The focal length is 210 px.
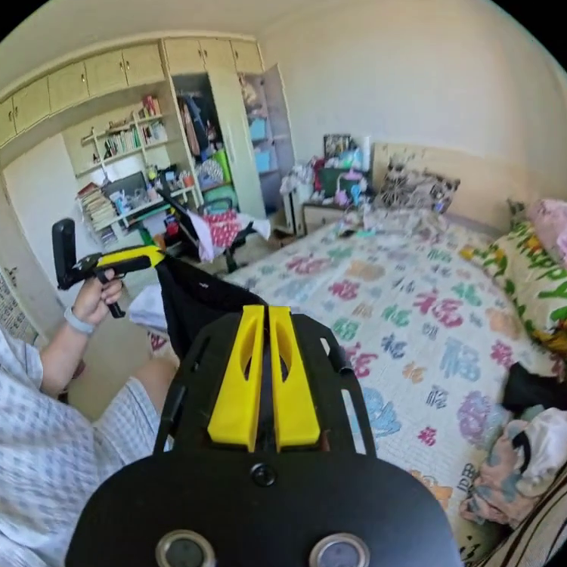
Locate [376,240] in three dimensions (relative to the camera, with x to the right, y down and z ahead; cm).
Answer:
(58.8, -28.0, 128.4)

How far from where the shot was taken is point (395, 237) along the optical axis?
1.304 m

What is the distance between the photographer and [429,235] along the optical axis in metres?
1.253

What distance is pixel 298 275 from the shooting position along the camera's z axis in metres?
1.022

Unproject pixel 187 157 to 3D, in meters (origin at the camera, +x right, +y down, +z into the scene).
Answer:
(-1.027, -1.434, 2.013)

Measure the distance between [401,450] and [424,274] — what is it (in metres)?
0.819

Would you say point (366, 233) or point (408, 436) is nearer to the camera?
point (408, 436)

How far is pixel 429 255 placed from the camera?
106.5cm

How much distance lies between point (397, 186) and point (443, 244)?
703mm

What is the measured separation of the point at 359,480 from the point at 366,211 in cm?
183.7

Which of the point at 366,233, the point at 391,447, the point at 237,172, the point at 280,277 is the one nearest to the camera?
the point at 391,447

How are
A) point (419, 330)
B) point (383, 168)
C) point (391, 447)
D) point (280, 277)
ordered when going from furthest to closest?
point (383, 168) → point (280, 277) → point (419, 330) → point (391, 447)

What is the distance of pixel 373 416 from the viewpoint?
42.1 centimetres

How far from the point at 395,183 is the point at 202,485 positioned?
6.723ft

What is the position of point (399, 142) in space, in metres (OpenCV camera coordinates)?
(1.107, -1.354, 1.632)

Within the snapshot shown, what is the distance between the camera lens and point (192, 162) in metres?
2.043

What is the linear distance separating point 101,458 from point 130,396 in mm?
208

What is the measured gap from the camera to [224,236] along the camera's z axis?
1.384 metres

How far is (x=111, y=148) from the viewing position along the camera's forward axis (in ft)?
5.482

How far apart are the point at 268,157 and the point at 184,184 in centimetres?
127.0

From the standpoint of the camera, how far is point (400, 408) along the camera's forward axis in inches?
16.97

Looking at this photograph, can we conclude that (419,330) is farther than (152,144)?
No

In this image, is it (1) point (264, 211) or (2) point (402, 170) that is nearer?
(2) point (402, 170)
